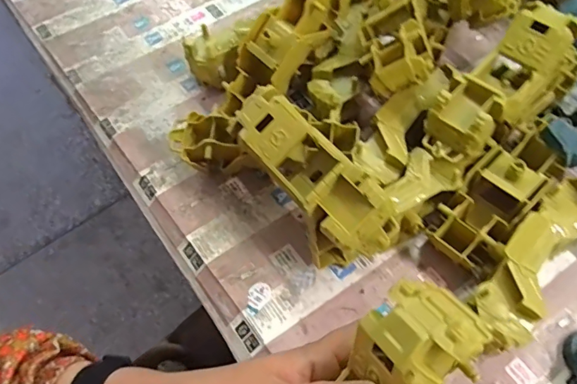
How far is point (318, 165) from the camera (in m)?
0.35
